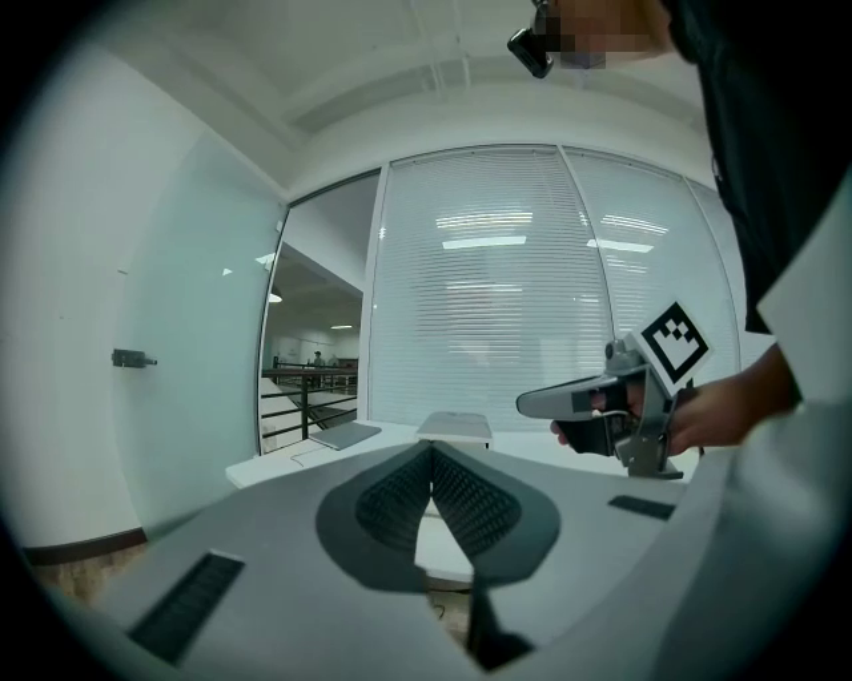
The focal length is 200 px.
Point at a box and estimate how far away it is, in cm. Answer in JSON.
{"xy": [455, 427], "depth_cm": 53.8}
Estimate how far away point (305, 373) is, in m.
1.92
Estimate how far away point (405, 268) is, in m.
0.92
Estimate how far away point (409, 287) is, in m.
0.90
